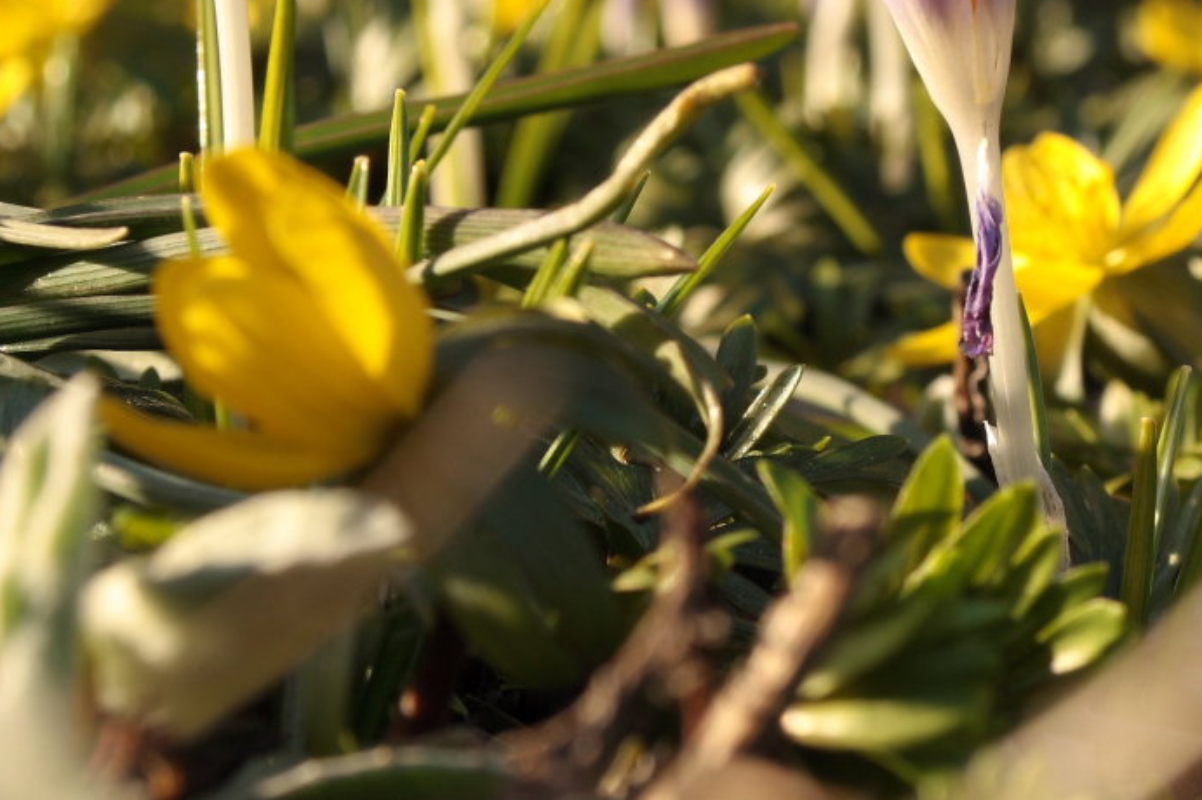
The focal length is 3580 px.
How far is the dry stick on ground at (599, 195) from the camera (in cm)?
32.0
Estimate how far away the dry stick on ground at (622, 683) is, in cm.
28.2
